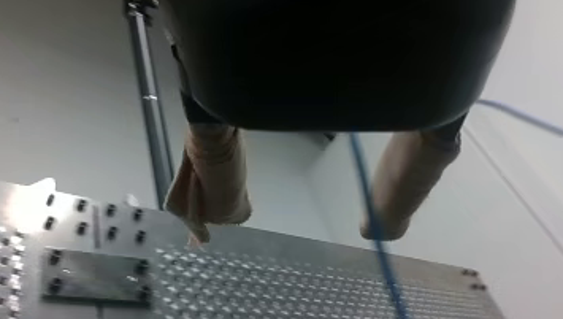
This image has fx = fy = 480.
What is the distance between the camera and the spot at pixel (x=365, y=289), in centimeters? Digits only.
67.7
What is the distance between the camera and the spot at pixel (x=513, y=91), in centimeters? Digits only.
135.8
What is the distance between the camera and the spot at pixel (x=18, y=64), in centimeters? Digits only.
163.8
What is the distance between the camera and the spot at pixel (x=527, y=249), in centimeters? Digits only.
123.3
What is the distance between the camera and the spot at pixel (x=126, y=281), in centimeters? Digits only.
46.3
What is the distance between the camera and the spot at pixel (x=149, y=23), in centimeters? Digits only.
93.0
